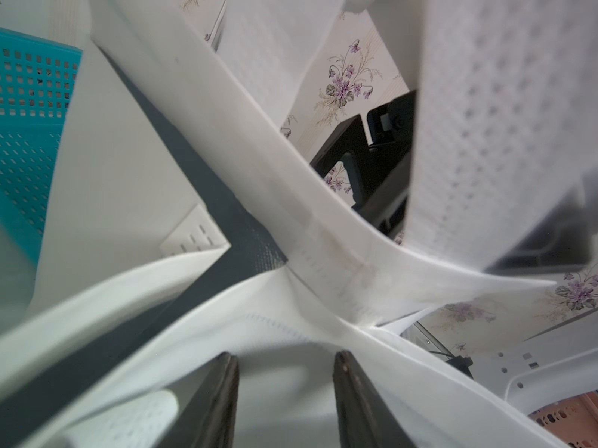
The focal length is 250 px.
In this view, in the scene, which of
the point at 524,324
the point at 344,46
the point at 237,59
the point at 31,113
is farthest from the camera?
the point at 524,324

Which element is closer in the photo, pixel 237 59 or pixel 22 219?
pixel 237 59

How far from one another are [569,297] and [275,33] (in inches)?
32.00

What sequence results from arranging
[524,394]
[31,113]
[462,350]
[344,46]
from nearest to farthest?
[524,394] → [31,113] → [344,46] → [462,350]

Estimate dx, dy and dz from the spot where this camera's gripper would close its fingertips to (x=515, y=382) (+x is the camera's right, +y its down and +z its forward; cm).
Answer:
(25.5, 12.4, 21.0)

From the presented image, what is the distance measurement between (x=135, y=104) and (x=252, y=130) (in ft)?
0.137

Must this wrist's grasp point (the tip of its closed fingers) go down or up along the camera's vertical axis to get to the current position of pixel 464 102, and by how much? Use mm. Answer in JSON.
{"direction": "up", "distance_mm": 69}

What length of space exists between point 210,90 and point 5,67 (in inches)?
17.47

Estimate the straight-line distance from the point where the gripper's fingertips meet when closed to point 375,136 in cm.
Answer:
12.8

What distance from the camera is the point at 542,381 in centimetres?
29.3

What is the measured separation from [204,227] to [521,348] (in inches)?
16.39

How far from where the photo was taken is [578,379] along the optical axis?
0.278 metres

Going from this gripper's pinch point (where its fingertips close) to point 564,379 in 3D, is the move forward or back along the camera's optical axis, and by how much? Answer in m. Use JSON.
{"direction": "forward", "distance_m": 0.188}

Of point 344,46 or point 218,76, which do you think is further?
point 344,46

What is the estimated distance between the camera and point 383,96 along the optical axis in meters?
0.579

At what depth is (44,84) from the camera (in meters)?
0.336

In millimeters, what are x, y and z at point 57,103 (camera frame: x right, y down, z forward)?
(-366, -170, 361)

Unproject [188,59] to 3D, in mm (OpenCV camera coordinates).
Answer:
(-28, -40, 63)

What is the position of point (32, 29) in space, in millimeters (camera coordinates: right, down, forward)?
(-395, -270, 351)

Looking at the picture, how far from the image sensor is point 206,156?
0.074m

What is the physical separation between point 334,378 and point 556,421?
2.552 ft

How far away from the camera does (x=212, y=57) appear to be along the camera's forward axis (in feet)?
0.199

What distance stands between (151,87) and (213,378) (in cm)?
8.4

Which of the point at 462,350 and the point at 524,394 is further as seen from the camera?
the point at 462,350

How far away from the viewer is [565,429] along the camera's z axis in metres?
0.546

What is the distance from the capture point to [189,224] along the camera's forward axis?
0.075 metres

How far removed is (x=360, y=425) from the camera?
6.8 centimetres
